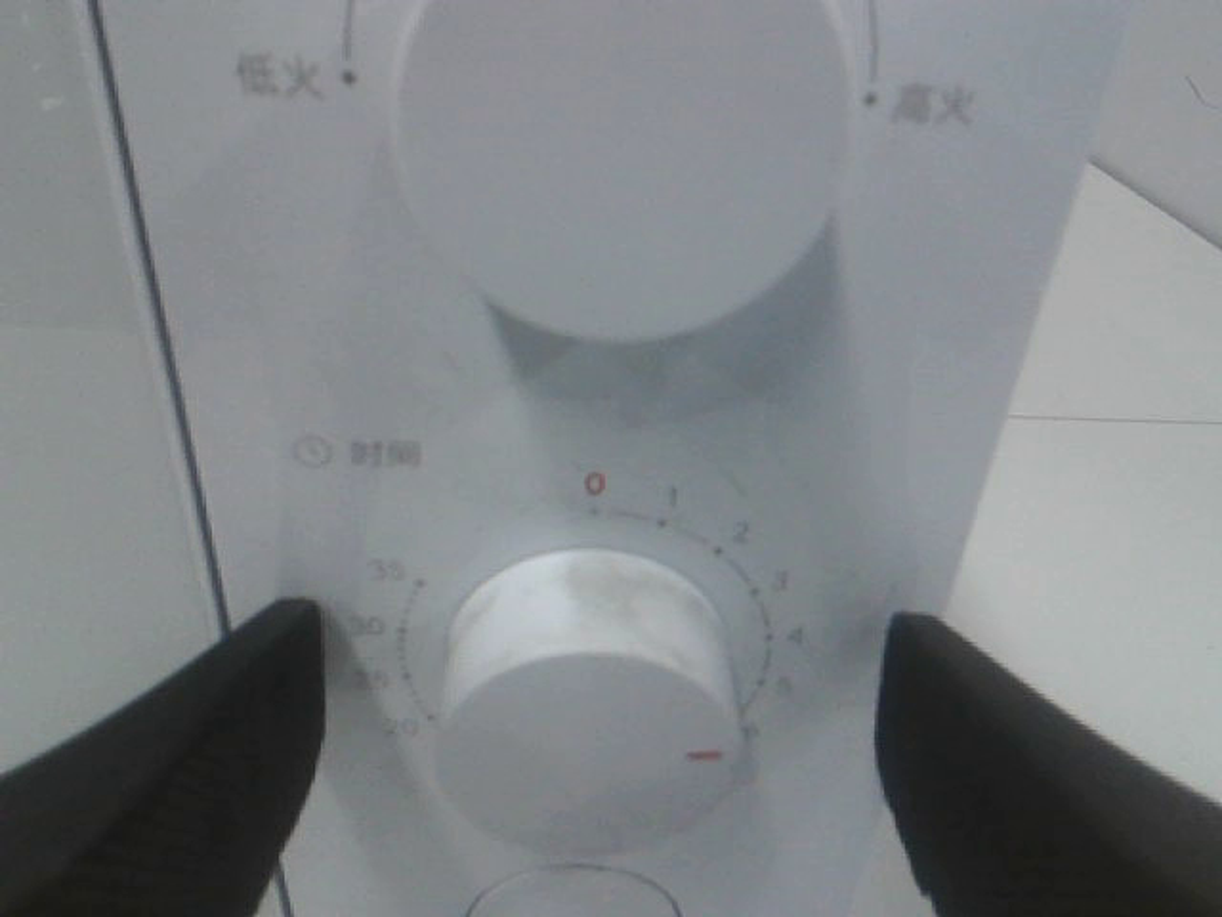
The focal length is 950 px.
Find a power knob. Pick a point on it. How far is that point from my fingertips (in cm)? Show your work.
Where the fingertips would meet: at (613, 672), depth: about 12.0 cm
Power knob: at (621, 153), depth: about 7.5 cm
Ahead = object depth - fingertip depth = 7.5 - 12.0 = -4.5 cm
Right of the fingertips: about 0.1 cm
Down from the fingertips: about -5.2 cm
Straight-line distance = sqrt(ahead^2 + right^2 + down^2) = sqrt((-4.5)^2 + 0.1^2 + (-5.2)^2) = 6.9 cm
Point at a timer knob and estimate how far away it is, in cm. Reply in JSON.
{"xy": [583, 688], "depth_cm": 10.4}
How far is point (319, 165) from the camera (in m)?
0.089
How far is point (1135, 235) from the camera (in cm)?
58.2
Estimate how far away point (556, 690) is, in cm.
10.4
